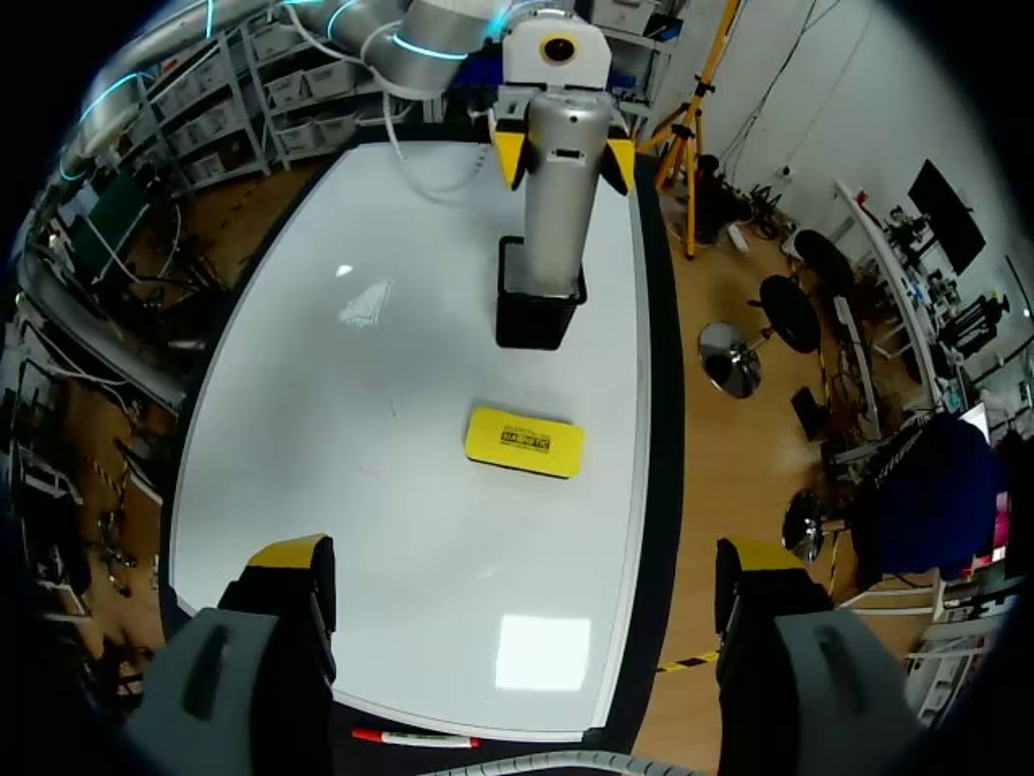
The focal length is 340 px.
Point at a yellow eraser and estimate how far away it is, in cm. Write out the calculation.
Location: (508, 440)
Edge pixels: (467, 431), (581, 454)
Size in the image = √((581 − 467)² + (454 − 431)²) = 116 px
Actual size ≈ 10.9 cm
Distance from the camera = focal length × actual size ÷ size in the image = 340 × 10.9 ÷ 116 = 31.9 cm
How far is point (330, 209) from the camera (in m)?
0.439
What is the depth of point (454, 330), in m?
0.378
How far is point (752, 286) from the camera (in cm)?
157.5
